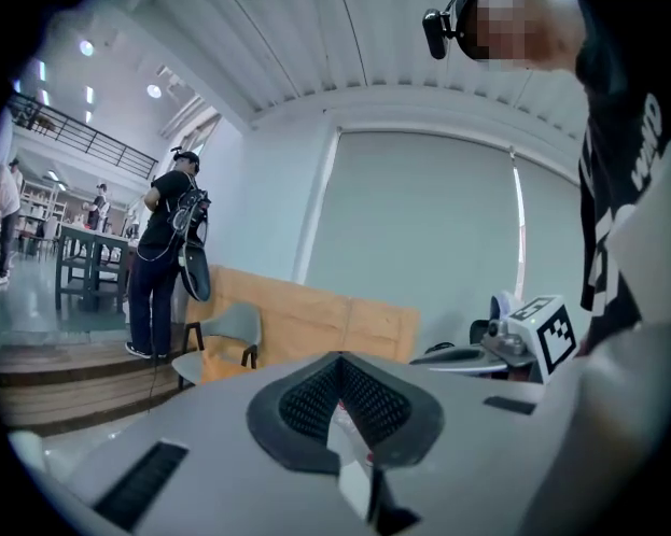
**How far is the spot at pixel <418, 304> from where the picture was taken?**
Maybe 107 centimeters.

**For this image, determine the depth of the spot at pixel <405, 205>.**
Its depth is about 116 centimeters.

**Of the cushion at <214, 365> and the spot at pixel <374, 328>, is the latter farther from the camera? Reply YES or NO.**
YES

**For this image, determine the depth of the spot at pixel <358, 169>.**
Roughly 131 centimeters from the viewpoint.

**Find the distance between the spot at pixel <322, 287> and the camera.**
The depth is 126 centimeters.

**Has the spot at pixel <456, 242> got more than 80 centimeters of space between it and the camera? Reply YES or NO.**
YES

